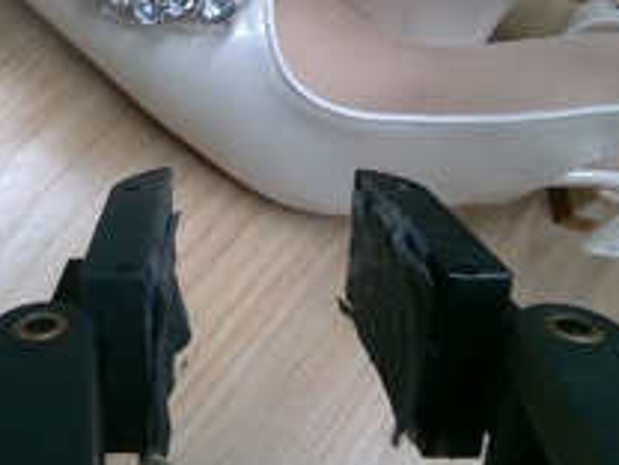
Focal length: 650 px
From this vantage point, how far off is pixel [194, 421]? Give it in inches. Maybe 5.8 in.
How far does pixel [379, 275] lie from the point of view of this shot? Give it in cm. Roughly 9.4 cm.
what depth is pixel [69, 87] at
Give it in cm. Maybe 15.9 cm.
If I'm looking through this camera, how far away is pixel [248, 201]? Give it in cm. Somewhere near 17.6 cm.
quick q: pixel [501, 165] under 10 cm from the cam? No.
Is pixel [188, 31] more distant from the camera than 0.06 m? Yes.
